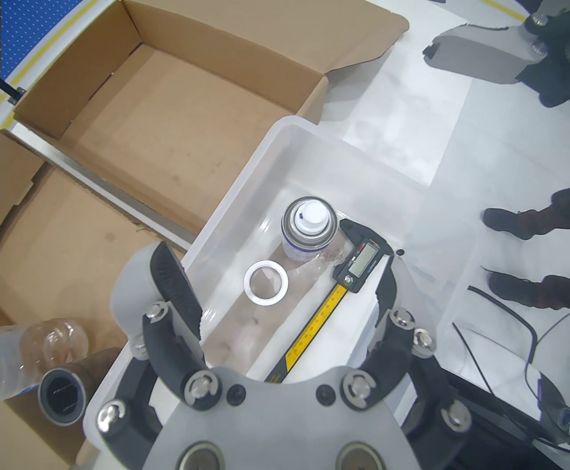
nearest pick (pixel (426, 211), pixel (299, 310)) - Pixel (426, 211)
depth reading for pixel (136, 421) - 62 mm
the short black tube at (61, 394) distance from lens - 172 mm
nearest pick (pixel (377, 419), pixel (77, 118)) - Pixel (377, 419)
camera-to-pixel (167, 79) distance - 297 mm
depth at pixel (124, 66) - 302 mm
